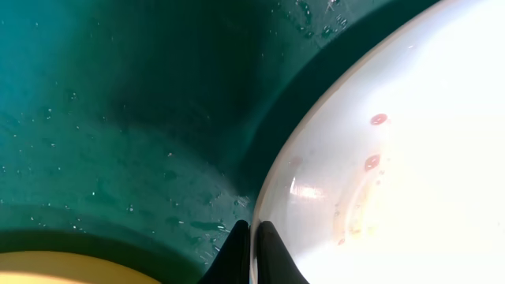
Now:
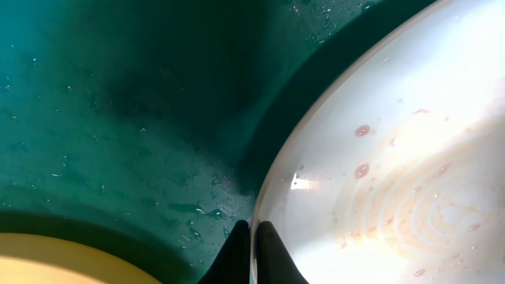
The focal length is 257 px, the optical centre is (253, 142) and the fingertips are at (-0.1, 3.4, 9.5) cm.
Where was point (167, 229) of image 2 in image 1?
[191, 246]
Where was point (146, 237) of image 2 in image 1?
[170, 253]
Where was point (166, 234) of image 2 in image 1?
[190, 251]
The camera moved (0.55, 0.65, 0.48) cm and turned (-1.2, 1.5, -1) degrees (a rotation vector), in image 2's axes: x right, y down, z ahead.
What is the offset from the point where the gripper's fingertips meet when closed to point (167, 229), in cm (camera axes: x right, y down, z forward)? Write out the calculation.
In image 1: (191, 246)
Lens distortion: small
Corrected for the turn = (191, 246) rotated by (1.2, -1.5, 1) degrees = (183, 239)
Disparity in x = 183 - 167 = 16 px
Pixels from centre = 183 - 253 = -70 px
Depth = (focal length · move right - pixels from centre · move ahead) / disparity = (257 · 0.55 - (-70) · 0.48) / 16 = (141.35 - (-33.6)) / 16 = 174.95 / 16 = 10.9 cm
Right of the camera = (x - centre x) · depth / focal length = (167 - 253) · 10.9 / 257 = -3.6 cm
Down from the camera = (y - centre y) · depth / focal length = (229 - 142) · 10.9 / 257 = 3.7 cm
From the fingertips = (right, down, depth) - fingertips = (-3.6, 3.7, 10.9) - (-0.1, 3.4, 9.5) = (-3.5, 0.3, 1.4) cm
Is that point where the fingertips would close? maybe
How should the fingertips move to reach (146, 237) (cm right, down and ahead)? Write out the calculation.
In image 1: (170, 253)
Lens distortion: small
Corrected for the turn = (170, 253) rotated by (1.2, -1.5, 1) degrees = (161, 246)
Disparity in x = 161 - 146 = 15 px
Pixels from centre = 161 - 253 = -92 px
Depth = (focal length · move right - pixels from centre · move ahead) / disparity = (257 · 0.55 - (-92) · 0.48) / 15 = (141.35 - (-44.16)) / 15 = 185.51 / 15 = 12.4 cm
Right of the camera = (x - centre x) · depth / focal length = (146 - 253) · 12.4 / 257 = -5.2 cm
Down from the camera = (y - centre y) · depth / focal length = (237 - 142) · 12.4 / 257 = 4.6 cm
From the fingertips = (right, down, depth) - fingertips = (-5.2, 4.6, 12.4) - (-0.1, 3.4, 9.5) = (-5.1, 1.2, 2.9) cm
Is that point where the fingertips would close? no
